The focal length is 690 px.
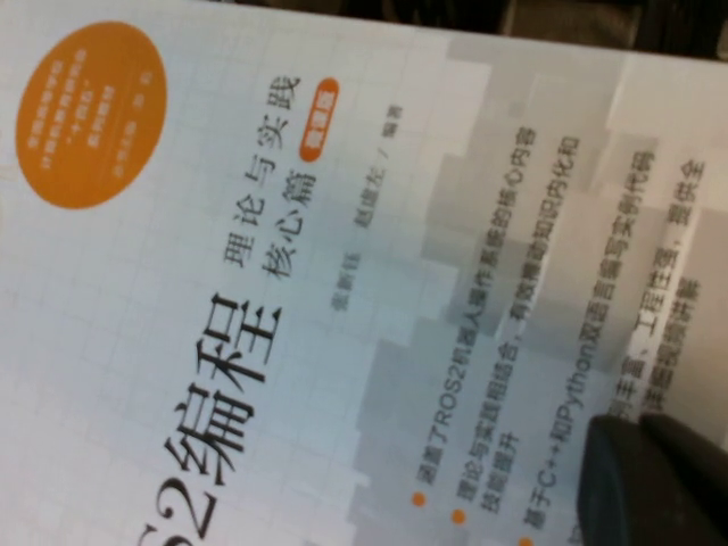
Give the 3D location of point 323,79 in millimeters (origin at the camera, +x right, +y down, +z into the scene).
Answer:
(-8, -46, 152)

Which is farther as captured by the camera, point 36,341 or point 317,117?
point 36,341

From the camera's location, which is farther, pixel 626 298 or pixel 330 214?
pixel 330 214

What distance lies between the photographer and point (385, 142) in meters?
0.145

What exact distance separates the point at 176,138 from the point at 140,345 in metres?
0.050

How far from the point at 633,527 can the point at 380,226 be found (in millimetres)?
79

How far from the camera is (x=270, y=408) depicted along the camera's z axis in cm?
14.9

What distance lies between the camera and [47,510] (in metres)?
0.169

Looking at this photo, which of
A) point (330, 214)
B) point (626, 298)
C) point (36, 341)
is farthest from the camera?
point (36, 341)

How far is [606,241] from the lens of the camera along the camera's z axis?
128 mm

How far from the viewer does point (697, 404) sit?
12.1cm

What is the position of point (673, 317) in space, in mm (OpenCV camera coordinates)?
(55, 5, 123)

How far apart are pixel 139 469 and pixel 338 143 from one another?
3.42 inches

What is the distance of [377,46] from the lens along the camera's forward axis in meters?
0.149

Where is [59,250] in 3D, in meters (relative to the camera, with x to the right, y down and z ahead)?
(-0.076, -0.009, 0.174)

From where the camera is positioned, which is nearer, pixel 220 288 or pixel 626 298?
pixel 626 298

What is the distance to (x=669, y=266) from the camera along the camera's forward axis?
0.124 m

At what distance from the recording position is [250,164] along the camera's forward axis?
0.156 m

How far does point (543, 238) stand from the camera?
0.132 metres

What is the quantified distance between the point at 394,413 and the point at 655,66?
83 mm

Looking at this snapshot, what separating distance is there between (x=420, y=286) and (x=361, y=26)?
5.9 cm

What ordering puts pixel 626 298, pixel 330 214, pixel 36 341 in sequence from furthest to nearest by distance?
pixel 36 341
pixel 330 214
pixel 626 298
